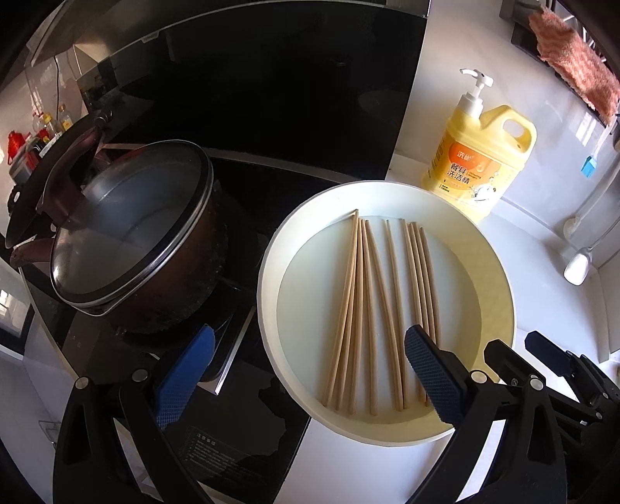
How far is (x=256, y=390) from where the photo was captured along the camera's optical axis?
0.23m

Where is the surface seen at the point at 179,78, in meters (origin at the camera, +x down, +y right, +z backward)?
(-0.328, -0.235, -0.287)

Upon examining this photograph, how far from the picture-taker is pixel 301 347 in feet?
0.75

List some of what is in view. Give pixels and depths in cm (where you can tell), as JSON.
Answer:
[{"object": "black cooktop", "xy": [252, 427], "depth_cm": 20.5}, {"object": "glass lid", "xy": [132, 221]}, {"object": "wide white bowl", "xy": [267, 279], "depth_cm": 21.8}]

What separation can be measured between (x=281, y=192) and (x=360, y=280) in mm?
196

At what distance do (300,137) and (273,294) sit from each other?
25.6 centimetres

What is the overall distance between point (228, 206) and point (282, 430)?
0.28 m

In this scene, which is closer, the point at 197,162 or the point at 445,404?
the point at 445,404

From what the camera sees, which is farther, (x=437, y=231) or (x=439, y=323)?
(x=437, y=231)

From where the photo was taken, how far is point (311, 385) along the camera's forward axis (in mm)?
209

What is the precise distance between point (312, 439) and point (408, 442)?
0.11 meters

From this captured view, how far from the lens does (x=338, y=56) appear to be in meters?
0.21

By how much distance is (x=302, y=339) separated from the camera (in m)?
0.23

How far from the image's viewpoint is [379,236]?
0.986ft

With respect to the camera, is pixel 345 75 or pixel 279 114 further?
pixel 279 114

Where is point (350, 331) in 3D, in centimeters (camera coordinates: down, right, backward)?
(7.4, 4.1, -23.5)

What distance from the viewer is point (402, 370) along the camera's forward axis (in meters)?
0.22

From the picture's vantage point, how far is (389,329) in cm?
23.9
